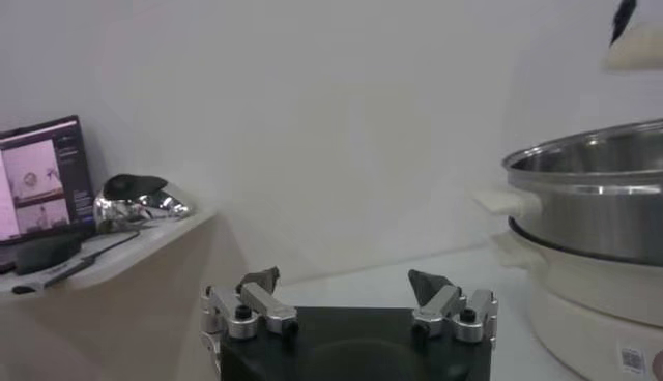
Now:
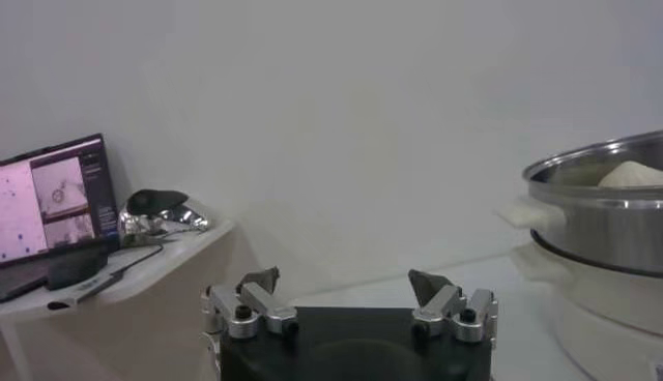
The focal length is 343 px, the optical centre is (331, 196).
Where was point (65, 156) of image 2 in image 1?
[38, 139]
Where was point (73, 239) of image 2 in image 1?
[46, 225]
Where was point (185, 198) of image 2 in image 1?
[165, 183]
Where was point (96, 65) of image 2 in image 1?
[71, 44]
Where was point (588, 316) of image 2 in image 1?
[561, 302]
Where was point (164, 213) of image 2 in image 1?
[142, 199]
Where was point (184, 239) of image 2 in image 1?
[163, 225]
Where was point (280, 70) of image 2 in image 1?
[263, 54]
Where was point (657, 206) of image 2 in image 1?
[629, 192]
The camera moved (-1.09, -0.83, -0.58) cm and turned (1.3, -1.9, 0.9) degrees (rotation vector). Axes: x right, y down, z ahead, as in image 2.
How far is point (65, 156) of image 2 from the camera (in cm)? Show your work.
In image 1: (38, 139)
Lens distortion: small
Corrected for the turn = (38, 139) rotated by (-1.3, 1.9, -0.9) degrees = (57, 153)
Disparity in x = 57 - 65 = -8 px, too small to triangulate
Depth: about 69.2 cm
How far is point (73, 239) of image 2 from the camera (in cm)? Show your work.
In image 1: (46, 225)
Lens distortion: small
Corrected for the turn = (46, 225) rotated by (-1.3, 1.9, -0.9) degrees = (65, 236)
Disparity in x = 65 - 73 = -8 px, too small to triangulate
Depth: about 69.5 cm
